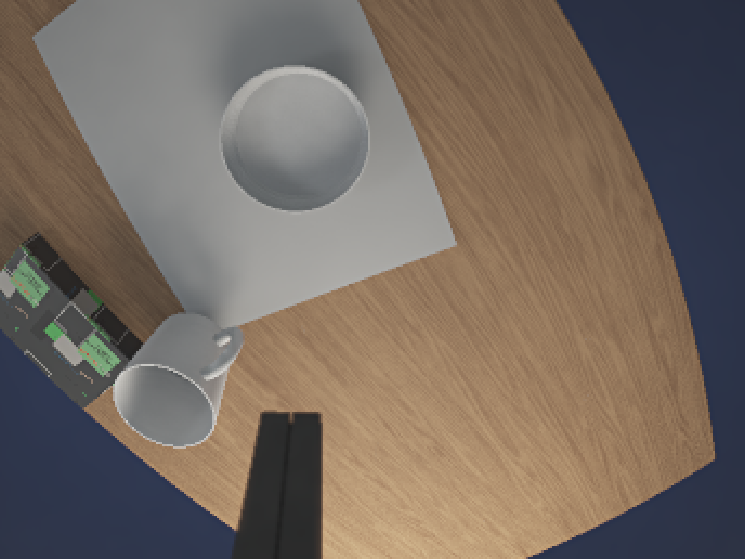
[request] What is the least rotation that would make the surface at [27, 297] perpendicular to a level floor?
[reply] 90 degrees.
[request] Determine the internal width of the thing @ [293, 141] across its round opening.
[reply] 9 centimeters.
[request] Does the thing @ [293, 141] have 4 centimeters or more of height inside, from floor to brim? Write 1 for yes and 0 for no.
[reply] 0
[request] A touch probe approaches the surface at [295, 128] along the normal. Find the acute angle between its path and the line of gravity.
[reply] 0 degrees.
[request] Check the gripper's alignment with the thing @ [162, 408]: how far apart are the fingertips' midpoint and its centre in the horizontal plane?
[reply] 20 centimeters.
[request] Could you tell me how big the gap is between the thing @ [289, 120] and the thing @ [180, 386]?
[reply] 10 centimeters.
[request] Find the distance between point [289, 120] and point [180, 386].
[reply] 24 centimeters.
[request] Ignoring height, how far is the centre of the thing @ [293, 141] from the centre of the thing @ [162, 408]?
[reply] 20 centimeters.
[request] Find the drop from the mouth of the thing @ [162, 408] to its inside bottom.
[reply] 7 centimeters.
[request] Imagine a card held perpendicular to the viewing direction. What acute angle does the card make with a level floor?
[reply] 26 degrees.
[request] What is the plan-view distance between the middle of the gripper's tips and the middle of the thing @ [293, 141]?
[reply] 4 centimeters.
